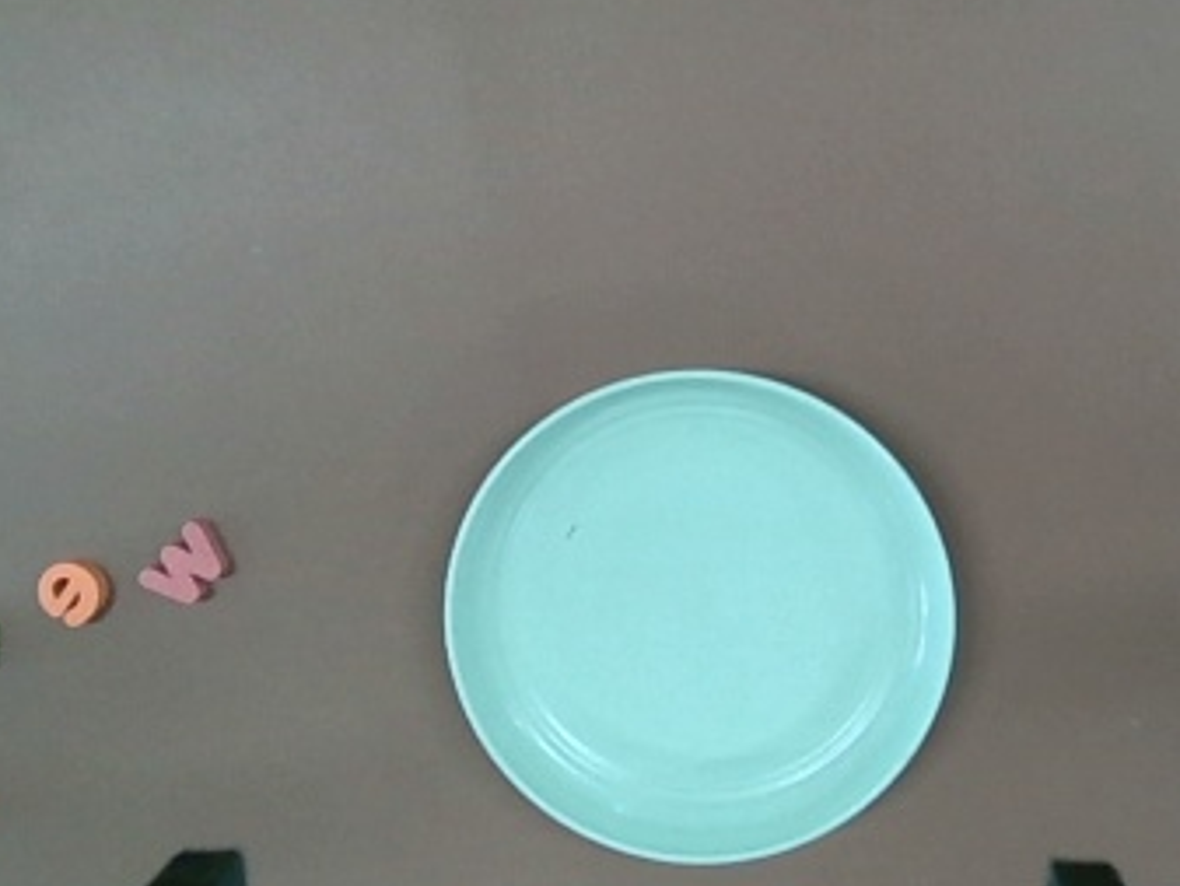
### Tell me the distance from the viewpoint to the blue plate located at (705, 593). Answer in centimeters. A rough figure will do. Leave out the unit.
55

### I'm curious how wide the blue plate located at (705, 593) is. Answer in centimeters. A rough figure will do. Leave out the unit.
20

